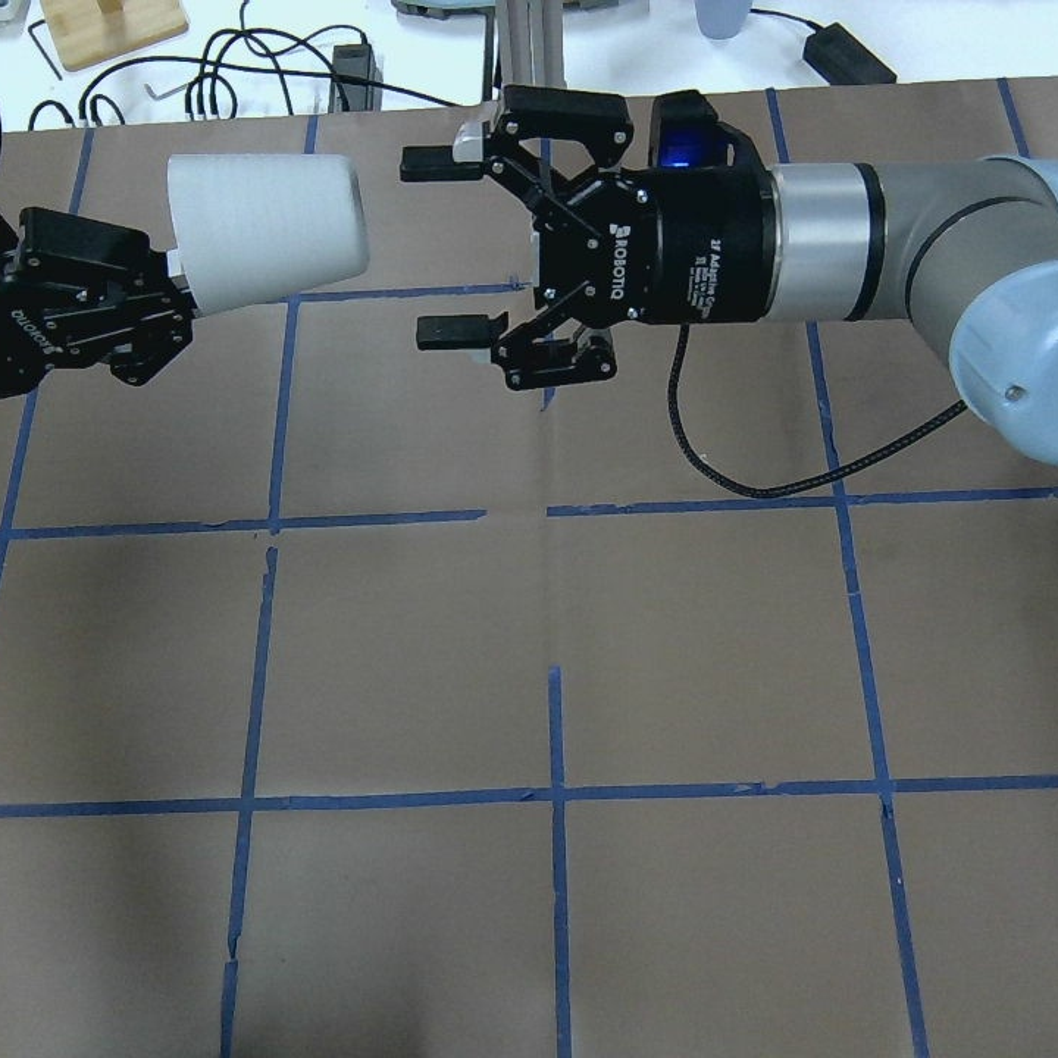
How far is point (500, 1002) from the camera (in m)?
0.723
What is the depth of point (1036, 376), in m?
0.378
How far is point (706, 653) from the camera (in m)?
0.827
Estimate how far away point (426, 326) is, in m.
0.535
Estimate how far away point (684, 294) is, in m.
0.483
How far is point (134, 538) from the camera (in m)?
0.897
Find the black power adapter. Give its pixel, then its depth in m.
(842, 59), 1.153 m
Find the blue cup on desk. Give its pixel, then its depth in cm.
(719, 19), 118.7 cm
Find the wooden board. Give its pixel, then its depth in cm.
(84, 33), 126.2 cm
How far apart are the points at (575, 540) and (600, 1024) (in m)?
0.370
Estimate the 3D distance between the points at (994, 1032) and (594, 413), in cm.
56.2
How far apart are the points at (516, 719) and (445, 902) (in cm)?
14.6
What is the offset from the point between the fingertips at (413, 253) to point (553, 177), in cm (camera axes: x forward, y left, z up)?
-1.3, -6.8, 3.3
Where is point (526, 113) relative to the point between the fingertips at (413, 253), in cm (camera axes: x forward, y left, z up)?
-5.9, -5.6, 4.5
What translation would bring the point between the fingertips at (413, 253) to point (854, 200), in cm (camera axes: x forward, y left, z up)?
-3.2, -20.6, 1.6
